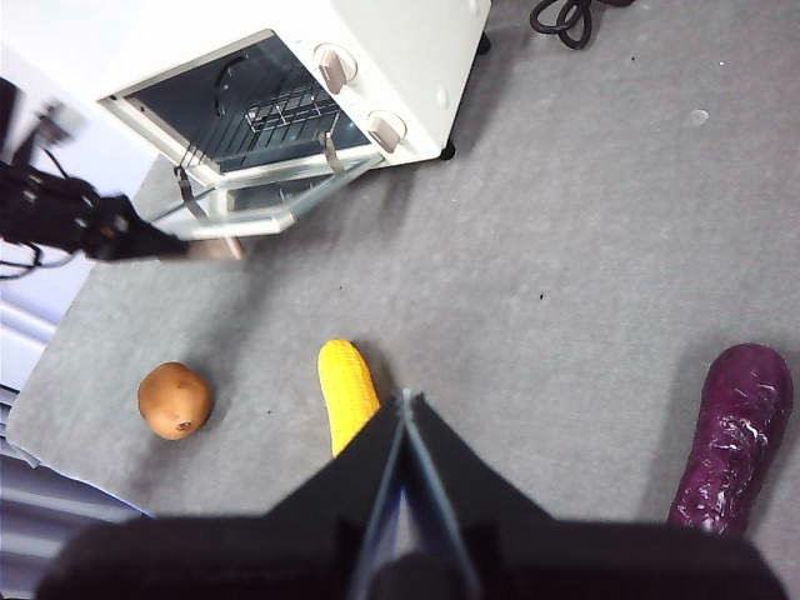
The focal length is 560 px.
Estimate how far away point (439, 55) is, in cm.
52.2
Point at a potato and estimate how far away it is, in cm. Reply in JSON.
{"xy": [174, 399], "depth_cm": 54.1}
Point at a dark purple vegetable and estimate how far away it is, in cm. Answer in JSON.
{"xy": [731, 439], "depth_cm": 28.5}
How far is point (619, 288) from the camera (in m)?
0.403
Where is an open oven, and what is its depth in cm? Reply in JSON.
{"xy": [375, 61], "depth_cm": 45.0}
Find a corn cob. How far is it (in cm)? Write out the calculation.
Position in the image: (346, 389)
Edge pixels: (322, 399), (376, 390)
Apparent size = sqrt((376 - 322)^2 + (399 - 390)^2) = 55 px
Physical size: about 4.7 cm
Distance = focal length * physical size / apparent size = 560 * 4.7 / 55 = 47.9 cm
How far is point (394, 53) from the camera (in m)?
0.469
